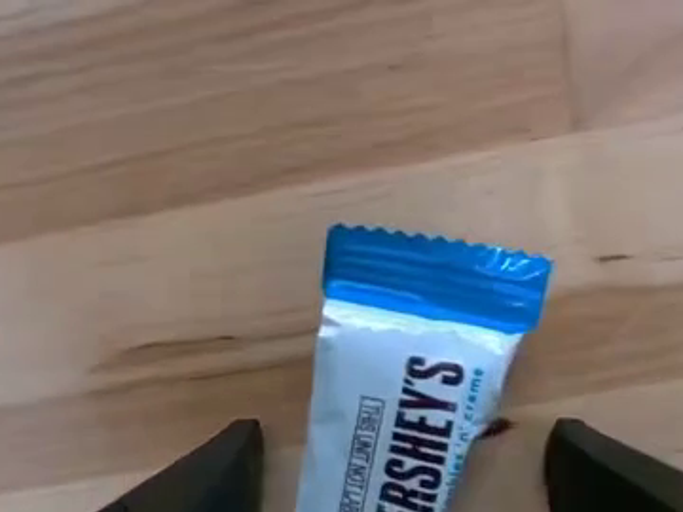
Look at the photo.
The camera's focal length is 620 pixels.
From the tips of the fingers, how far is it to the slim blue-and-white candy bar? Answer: ~39 mm
